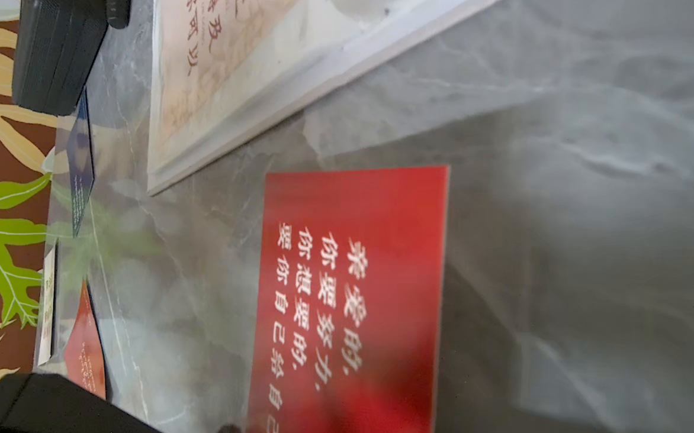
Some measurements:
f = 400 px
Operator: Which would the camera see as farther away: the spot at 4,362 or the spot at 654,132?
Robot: I'd go with the spot at 4,362.
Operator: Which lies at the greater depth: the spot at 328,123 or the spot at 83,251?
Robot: The spot at 83,251 is the farther one.
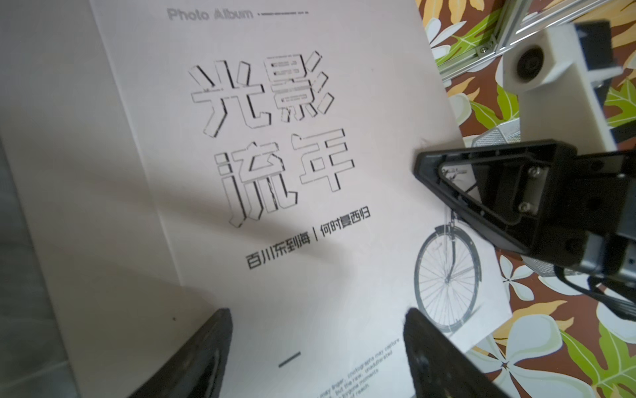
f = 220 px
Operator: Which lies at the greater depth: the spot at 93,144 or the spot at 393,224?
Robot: The spot at 393,224 is the farther one.
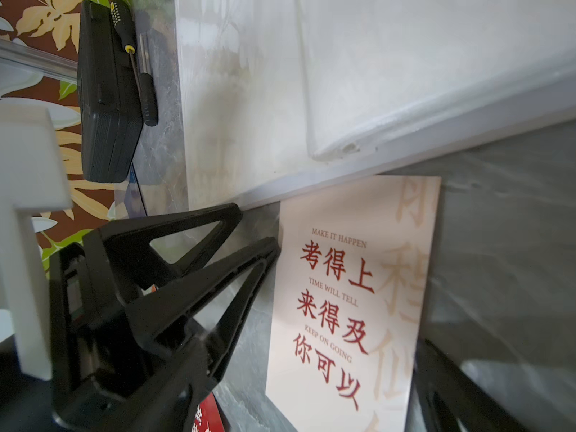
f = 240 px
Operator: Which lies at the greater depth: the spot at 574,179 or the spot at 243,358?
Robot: The spot at 243,358 is the farther one.
